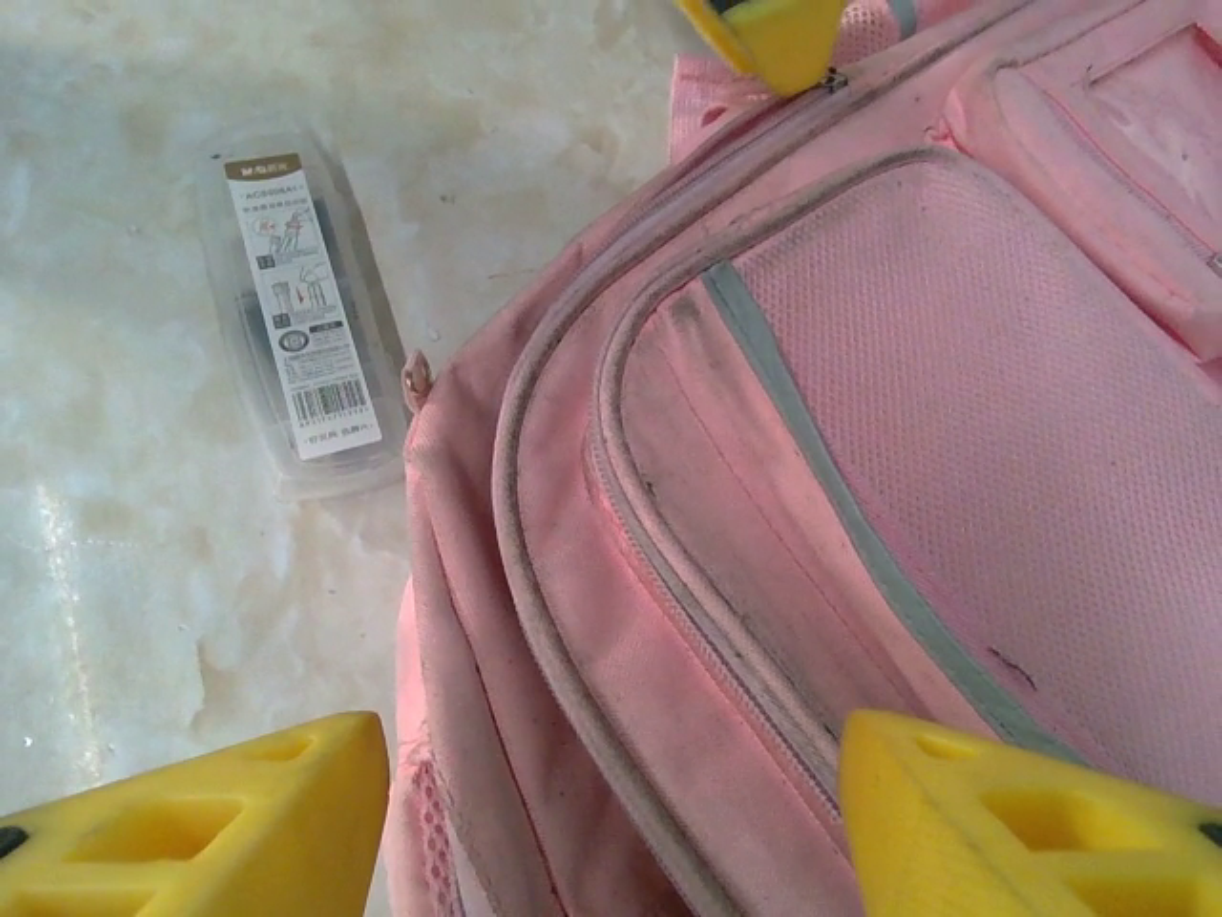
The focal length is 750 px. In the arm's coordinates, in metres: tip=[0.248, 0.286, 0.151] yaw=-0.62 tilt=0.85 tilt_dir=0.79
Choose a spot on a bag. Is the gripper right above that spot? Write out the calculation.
Bag: pixel (846, 428)
Going straight down, the gripper lands at: (554, 759)
Error right in the image ≈ 0.064 m
Error up in the image ≈ 0.070 m
Image right, in the arm's axes = (cos(yaw), sin(yaw)) = (cos(-0.62), sin(-0.62)) = (0.814, -0.581)
Image up, in the arm's axes = (-sin(yaw), cos(yaw)) = (0.581, 0.814)
Move = error right × image right + error up × image up = 0.064 × (0.814, -0.581) + 0.070 × (0.581, 0.814) = (0.093, 0.020) m
New position = tip + move = (0.248, 0.286) + (0.093, 0.020) = (0.341, 0.306) m
Distance to move = √(0.093² + 0.020²) = 0.095 m
Lined up (within 0.02 m)? 0.095 ≥ 0.02, so no
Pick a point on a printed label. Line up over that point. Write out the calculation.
Printed label: pixel (333, 419)
Going straight down, the gripper lands at: (554, 759)
Error right in the image ≈ -0.064 m
Error up in the image ≈ 0.097 m
Image right, in the arm's axes = (cos(yaw), sin(yaw)) = (cos(-0.62), sin(-0.62)) = (0.814, -0.581)
Image up, in the arm's axes = (-sin(yaw), cos(yaw)) = (0.581, 0.814)
Move = error right × image right + error up × image up = -0.064 × (0.814, -0.581) + 0.097 × (0.581, 0.814) = (0.004, 0.116) m
New position = tip + move = (0.248, 0.286) + (0.004, 0.116) = (0.252, 0.402) m
Distance to move = √(0.004² + 0.116²) = 0.116 m
Lined up already (within 0.02 m)? 0.116 ≥ 0.02, so no
